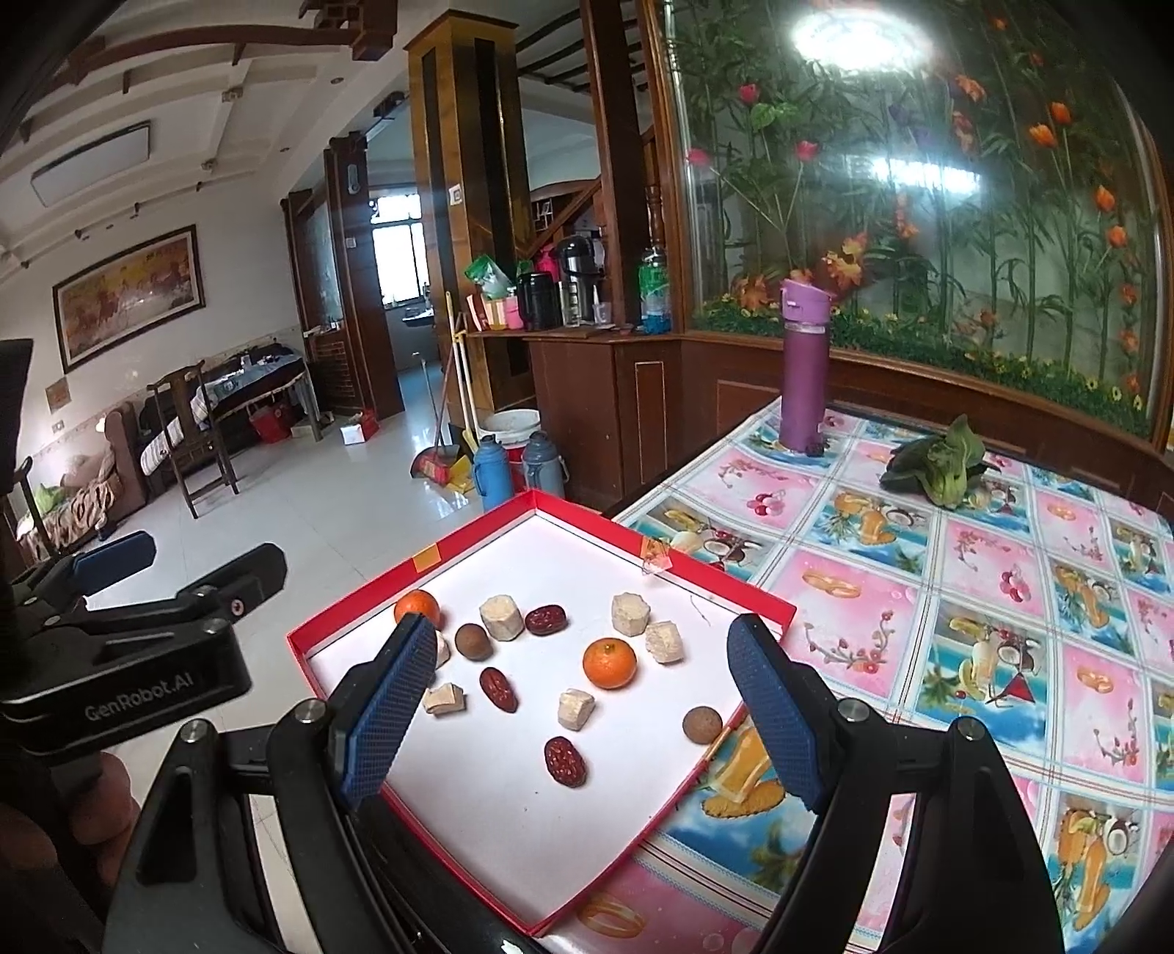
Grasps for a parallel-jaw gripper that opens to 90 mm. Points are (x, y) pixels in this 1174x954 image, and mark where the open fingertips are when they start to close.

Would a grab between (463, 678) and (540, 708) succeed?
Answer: Yes

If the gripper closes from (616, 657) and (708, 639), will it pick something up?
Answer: No

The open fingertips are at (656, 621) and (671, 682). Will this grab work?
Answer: Yes

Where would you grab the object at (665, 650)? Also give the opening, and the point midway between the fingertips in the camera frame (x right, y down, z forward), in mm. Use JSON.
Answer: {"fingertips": [[640, 660], [686, 640]], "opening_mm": 35, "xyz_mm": [54, 100, 280]}

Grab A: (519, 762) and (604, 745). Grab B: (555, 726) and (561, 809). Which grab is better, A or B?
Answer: A

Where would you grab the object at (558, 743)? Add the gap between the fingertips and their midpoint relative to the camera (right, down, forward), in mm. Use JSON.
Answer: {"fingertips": [[528, 769], [602, 761]], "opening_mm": 41, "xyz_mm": [-9, 146, 215]}

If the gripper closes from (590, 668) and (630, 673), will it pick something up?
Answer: No

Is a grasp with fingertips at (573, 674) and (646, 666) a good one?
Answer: Yes

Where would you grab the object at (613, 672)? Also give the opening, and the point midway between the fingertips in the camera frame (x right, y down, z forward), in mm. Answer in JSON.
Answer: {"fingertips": [[575, 666], [646, 674]], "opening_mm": 45, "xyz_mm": [18, 109, 268]}

